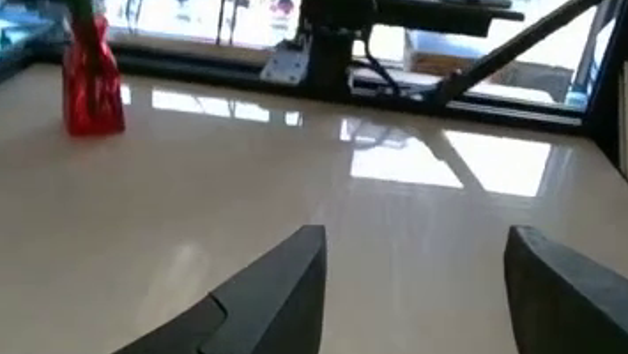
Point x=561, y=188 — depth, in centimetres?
Estimated at 61.0cm.
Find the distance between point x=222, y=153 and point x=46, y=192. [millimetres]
About 163mm.
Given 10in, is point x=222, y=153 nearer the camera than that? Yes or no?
No
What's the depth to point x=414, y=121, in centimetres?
The camera is 71.8cm from point x=414, y=121.
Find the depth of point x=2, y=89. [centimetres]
65.4cm from the camera.
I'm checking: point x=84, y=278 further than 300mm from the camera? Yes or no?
Yes
